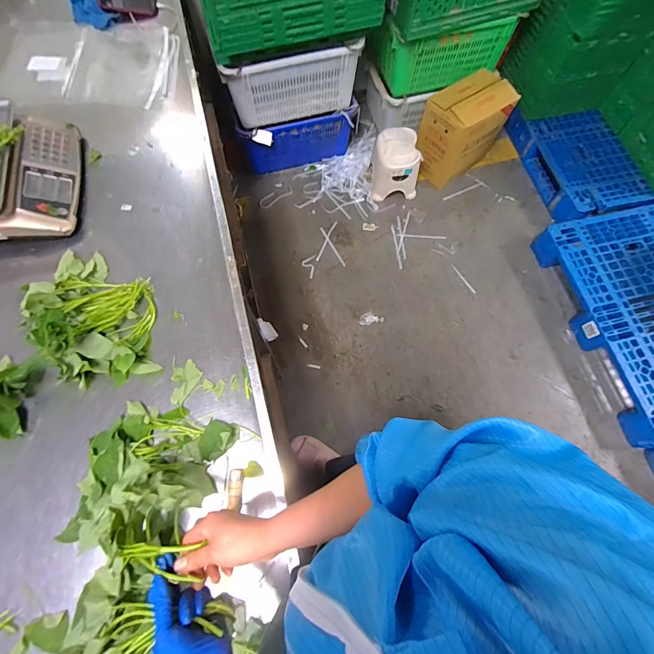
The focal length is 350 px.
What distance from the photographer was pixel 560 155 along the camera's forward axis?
163.8cm

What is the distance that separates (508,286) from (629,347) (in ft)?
1.630

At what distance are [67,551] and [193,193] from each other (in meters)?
0.768

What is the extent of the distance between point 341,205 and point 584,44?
3.567 ft

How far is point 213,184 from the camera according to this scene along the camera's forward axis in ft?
2.737

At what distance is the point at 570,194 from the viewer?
5.192 ft

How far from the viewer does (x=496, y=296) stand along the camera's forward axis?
5.251 ft

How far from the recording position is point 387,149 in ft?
5.277

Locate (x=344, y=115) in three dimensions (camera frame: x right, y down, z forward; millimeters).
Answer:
(77, -945, 1560)

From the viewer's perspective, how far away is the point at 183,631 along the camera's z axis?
0.401 meters

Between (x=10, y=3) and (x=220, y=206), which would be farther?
(x=10, y=3)

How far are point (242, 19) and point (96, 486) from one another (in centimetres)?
132.3

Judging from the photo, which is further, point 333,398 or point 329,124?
point 329,124

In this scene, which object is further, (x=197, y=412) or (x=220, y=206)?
(x=220, y=206)

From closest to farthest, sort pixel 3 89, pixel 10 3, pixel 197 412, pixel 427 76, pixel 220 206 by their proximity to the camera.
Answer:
1. pixel 197 412
2. pixel 220 206
3. pixel 3 89
4. pixel 10 3
5. pixel 427 76

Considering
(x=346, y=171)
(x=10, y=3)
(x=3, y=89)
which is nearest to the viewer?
(x=3, y=89)

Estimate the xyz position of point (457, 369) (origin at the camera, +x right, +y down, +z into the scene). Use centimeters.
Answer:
(55.1, 17.7, 147.2)

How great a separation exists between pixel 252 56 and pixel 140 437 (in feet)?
4.214

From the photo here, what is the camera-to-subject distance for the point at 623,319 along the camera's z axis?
139.6 cm

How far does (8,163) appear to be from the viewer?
75.3cm

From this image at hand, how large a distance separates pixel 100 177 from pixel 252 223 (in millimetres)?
815

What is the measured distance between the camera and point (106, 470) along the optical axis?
609 millimetres

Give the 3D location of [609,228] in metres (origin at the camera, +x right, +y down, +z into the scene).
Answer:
(1.230, -0.431, 1.524)
